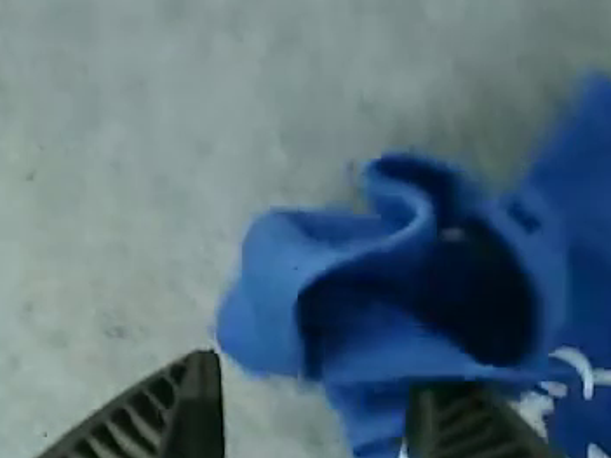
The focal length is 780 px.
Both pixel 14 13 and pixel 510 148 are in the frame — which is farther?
pixel 14 13

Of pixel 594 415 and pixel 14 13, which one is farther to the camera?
pixel 14 13

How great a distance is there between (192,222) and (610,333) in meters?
0.151

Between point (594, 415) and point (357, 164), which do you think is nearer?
point (594, 415)

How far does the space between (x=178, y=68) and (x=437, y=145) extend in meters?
0.109

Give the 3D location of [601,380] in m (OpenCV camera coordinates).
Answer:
(0.090, 0.046, 0.244)

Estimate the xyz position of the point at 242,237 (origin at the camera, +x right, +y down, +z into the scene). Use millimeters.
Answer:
(-24, 3, 294)

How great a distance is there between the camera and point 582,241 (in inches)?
10.29

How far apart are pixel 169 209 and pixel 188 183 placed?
0.013 meters

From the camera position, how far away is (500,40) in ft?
0.956

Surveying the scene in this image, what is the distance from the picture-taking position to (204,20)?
31.9 centimetres

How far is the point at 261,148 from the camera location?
0.986 feet

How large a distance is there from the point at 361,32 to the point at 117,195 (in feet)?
0.375

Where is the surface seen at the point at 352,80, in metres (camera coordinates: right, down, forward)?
(0.018, -0.056, 0.300)

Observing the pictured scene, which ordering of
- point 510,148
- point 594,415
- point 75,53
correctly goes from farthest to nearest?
point 75,53
point 510,148
point 594,415

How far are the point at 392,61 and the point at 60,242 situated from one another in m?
0.147

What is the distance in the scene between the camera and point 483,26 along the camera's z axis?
0.294 meters

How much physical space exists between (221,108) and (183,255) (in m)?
0.060

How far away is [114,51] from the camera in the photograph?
1.064ft

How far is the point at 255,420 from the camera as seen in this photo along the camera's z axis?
0.904 feet

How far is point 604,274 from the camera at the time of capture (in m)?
0.258

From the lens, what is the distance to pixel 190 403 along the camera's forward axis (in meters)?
0.119

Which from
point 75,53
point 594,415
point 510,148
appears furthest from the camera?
point 75,53
